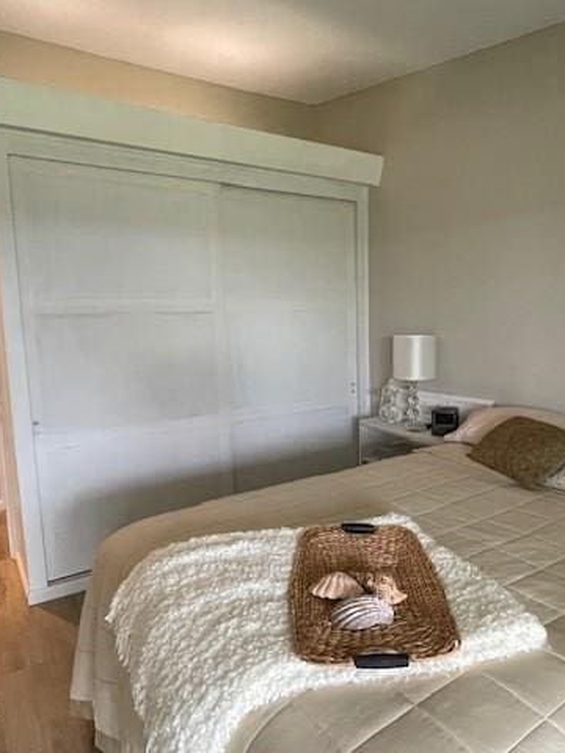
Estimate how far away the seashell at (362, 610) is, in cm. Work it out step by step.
Edges: (329, 619), (394, 607)
Physical size ≈ 13.9 cm
Apparent size = sqrt((394 - 329)^2 + (619 - 607)^2) = 66 px
Focal length ≈ 570 px
Distance from the camera = focal length * physical size / apparent size = 570 * 13.9 / 66 = 120.0 cm
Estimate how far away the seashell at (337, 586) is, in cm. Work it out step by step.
Edges: (311, 593), (358, 580)
Physical size ≈ 11.3 cm
Apparent size = sqrt((358 - 311)^2 + (593 - 580)^2) = 49 px
Distance from the camera = focal length * physical size / apparent size = 570 * 11.3 / 49 = 131.4 cm
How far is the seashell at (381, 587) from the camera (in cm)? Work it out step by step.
Edges: (361, 577), (407, 598)
Physical size ≈ 11.5 cm
Apparent size = sqrt((407 - 361)^2 + (598 - 577)^2) = 51 px
Distance from the camera = focal length * physical size / apparent size = 570 * 11.5 / 51 = 128.5 cm
